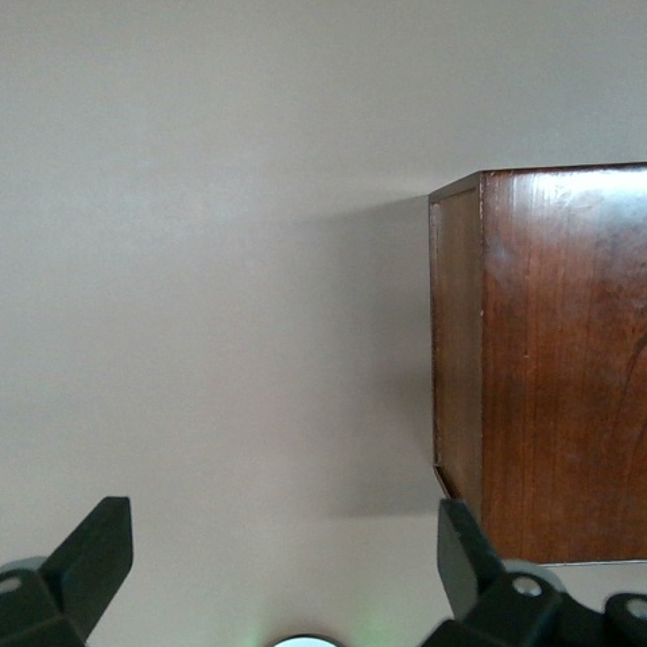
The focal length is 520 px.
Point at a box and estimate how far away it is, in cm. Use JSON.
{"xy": [609, 349], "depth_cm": 42.9}
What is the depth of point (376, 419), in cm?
66.0
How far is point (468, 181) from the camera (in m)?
0.45
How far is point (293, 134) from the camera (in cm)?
60.7
